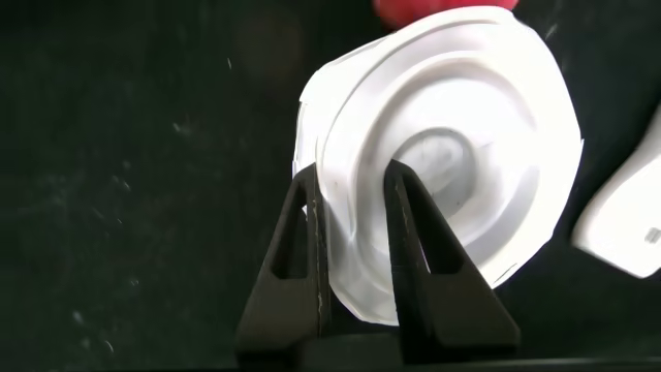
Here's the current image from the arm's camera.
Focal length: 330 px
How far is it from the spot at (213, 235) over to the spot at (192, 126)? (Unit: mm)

62 millimeters

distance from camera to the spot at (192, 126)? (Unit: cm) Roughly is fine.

18 centimeters

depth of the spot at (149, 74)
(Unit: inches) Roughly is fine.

7 inches

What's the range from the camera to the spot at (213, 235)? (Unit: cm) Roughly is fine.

19 centimeters

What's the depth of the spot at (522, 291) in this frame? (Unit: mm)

211 millimeters

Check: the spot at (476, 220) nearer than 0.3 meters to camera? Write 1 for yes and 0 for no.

1

